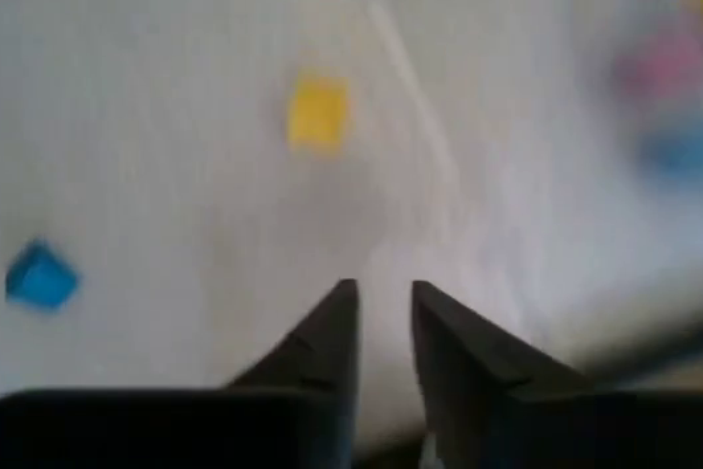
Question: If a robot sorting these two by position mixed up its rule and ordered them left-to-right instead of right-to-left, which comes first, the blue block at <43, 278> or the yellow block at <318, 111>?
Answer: The blue block.

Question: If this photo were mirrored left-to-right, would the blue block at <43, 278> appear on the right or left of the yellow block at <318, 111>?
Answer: Right.

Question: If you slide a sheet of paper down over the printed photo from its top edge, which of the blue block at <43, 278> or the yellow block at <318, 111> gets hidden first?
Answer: The yellow block.

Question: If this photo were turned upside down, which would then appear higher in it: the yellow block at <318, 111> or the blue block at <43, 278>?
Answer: The blue block.

